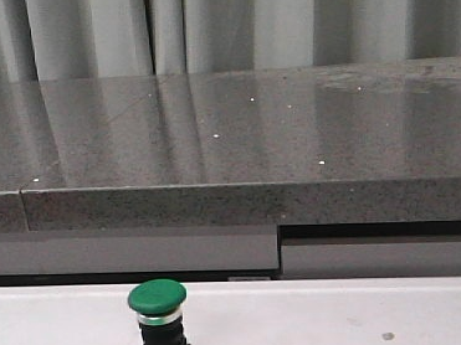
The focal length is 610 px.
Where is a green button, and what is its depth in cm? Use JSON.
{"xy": [160, 295], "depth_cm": 39.7}
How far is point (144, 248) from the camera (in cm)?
57.1
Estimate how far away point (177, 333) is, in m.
0.40
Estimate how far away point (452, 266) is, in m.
0.55
